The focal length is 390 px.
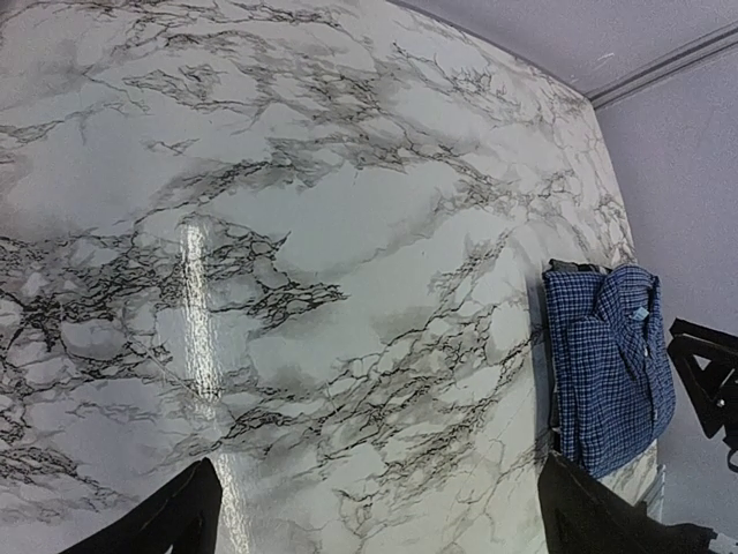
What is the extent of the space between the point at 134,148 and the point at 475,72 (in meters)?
0.377

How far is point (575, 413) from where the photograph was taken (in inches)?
12.63

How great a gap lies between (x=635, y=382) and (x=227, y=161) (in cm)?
44.7

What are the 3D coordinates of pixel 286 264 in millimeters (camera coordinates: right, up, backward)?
(-58, 13, -247)

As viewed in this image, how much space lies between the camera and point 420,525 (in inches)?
10.30

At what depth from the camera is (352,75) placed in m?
0.305

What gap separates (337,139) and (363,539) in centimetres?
29.8

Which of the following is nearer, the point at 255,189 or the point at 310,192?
the point at 255,189

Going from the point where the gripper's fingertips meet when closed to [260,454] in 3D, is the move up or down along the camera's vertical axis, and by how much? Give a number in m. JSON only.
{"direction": "down", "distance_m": 0.050}

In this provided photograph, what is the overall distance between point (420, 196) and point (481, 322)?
0.120m

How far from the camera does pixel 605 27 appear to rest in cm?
42.4

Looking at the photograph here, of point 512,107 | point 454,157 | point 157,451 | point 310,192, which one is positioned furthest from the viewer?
point 512,107

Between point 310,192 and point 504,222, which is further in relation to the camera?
point 504,222

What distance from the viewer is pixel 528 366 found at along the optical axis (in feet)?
1.163

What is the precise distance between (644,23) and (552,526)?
67.1 cm

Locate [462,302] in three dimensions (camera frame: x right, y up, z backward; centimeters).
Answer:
(7.3, -1.5, -32.2)

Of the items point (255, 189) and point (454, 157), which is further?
point (454, 157)

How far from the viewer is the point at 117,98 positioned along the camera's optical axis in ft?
0.655

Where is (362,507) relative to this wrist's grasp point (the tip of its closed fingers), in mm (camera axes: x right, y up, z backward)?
(-11, -102, -149)

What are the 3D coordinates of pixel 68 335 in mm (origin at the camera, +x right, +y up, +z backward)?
(-171, -28, -169)

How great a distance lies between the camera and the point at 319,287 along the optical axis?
10.10 inches

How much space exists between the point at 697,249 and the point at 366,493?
64.2 cm

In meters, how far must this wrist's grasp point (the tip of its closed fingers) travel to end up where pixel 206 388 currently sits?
0.151

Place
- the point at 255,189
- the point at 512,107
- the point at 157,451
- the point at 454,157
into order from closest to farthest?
1. the point at 157,451
2. the point at 255,189
3. the point at 454,157
4. the point at 512,107

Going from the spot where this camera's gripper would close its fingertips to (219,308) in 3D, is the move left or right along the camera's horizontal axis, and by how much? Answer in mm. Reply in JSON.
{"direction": "left", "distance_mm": 94}

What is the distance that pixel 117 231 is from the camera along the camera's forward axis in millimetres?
193

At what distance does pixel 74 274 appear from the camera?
176 millimetres
